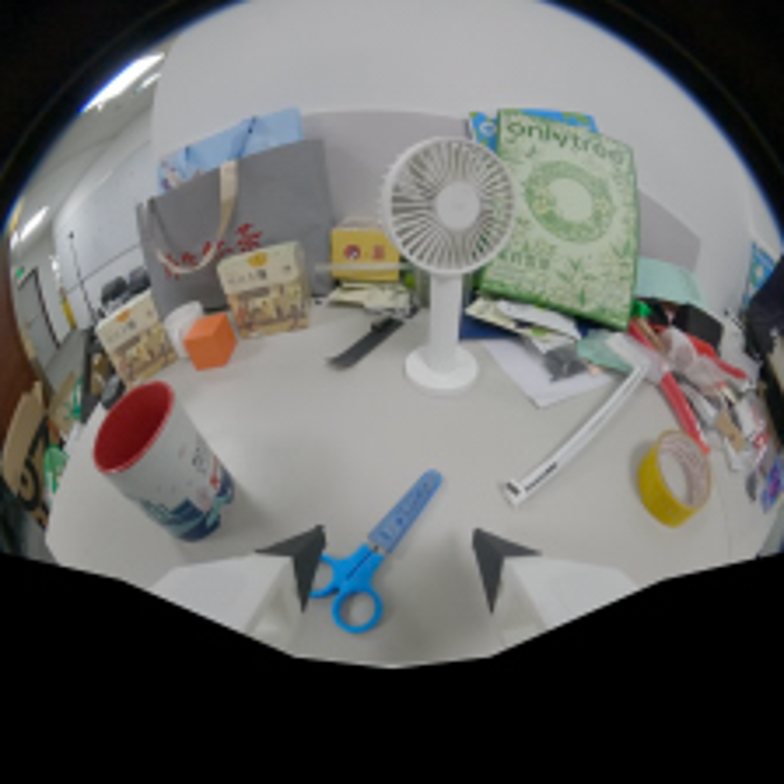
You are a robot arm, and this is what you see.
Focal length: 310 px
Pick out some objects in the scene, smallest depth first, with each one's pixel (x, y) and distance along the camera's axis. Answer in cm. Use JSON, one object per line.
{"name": "blue scissors", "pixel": [355, 572], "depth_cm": 16.2}
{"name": "white mug", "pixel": [211, 509], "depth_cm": 17.7}
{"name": "white handheld fan", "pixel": [449, 204], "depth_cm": 18.1}
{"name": "white plastic strip", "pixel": [516, 491], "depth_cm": 19.0}
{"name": "green onlytree package", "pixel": [575, 239], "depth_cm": 28.4}
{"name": "gray tote bag", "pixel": [278, 194], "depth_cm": 30.0}
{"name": "orange cube", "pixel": [208, 341], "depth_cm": 30.4}
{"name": "white mug", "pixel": [187, 316], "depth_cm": 32.1}
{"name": "yellow box", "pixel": [267, 288], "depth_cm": 32.5}
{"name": "black strap", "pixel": [383, 327], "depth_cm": 35.7}
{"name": "yellow box", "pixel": [358, 239], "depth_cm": 36.6}

